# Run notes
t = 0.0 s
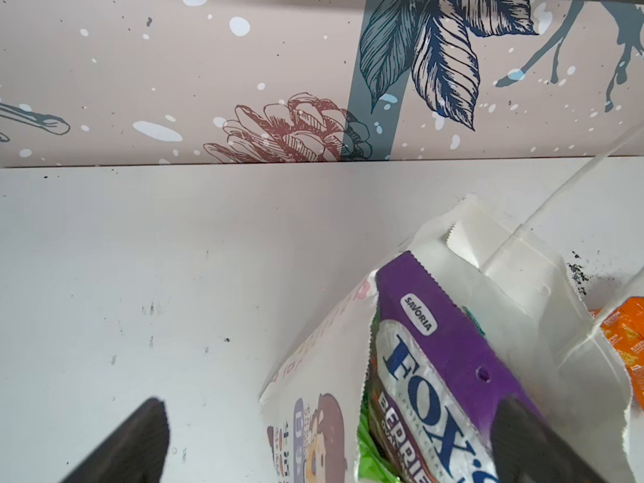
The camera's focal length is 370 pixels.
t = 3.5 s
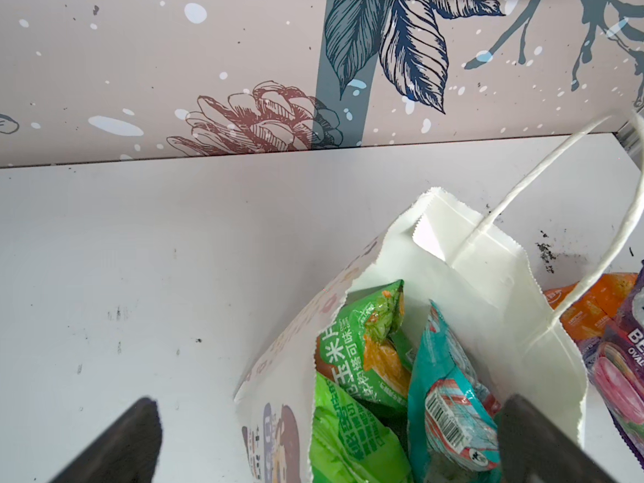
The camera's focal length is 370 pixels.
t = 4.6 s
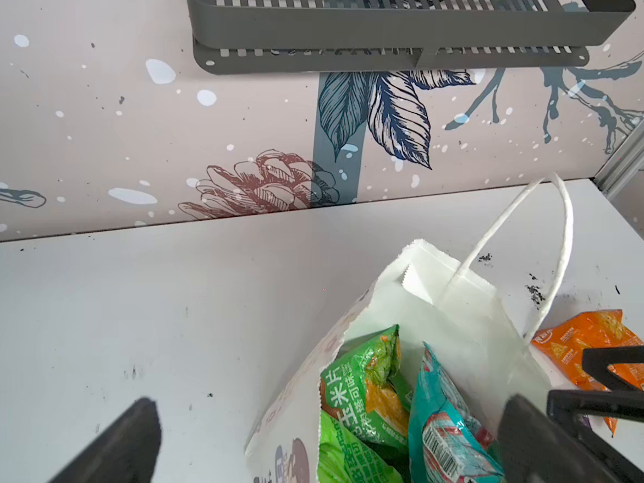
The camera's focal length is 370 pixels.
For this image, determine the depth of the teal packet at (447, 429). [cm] 29.5
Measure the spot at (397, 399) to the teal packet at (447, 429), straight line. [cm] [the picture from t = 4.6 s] 8.5
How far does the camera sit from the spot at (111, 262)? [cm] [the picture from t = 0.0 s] 48.3
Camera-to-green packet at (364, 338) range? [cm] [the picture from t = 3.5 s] 34.0
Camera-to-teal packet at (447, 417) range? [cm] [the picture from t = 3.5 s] 26.4
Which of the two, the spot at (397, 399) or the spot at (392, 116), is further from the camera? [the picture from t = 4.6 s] spot at (392, 116)
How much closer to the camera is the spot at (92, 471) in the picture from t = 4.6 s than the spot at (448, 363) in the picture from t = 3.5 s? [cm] 20.3
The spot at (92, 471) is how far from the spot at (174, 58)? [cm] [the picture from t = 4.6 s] 45.4
